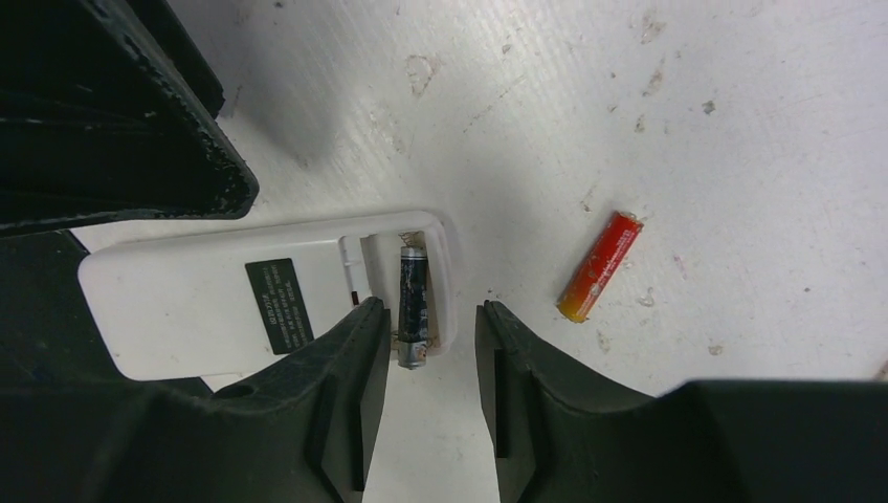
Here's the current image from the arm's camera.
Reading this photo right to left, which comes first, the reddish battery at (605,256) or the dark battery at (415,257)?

the reddish battery

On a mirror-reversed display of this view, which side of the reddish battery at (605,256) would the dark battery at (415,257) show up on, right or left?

right

